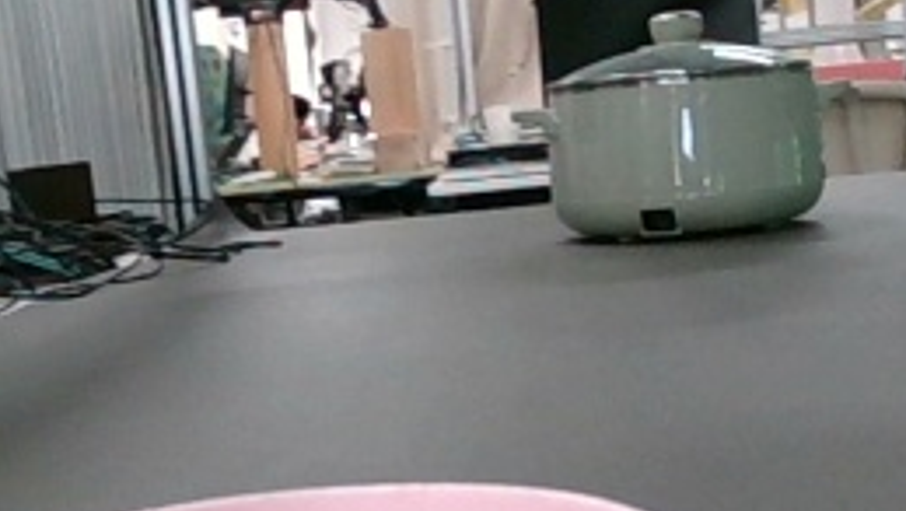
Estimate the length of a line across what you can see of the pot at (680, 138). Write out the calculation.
Real size ≈ 23.6 cm
Edge pixels: (550, 139), (821, 107)
Size in the image = √((821 - 550)² + (139 - 107)²) = 273 px
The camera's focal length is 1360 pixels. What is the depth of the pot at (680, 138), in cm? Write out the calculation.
Distance = focal length × real size / size in the image = 1360 × 23.6 / 273 = 117.6 cm
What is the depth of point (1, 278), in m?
1.32
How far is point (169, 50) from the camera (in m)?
1.78
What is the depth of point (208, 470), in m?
0.52
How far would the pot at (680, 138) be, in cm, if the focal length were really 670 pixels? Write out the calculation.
Distance = focal length × real size / size in the image = 670 × 23.6 / 273 = 57.9 cm
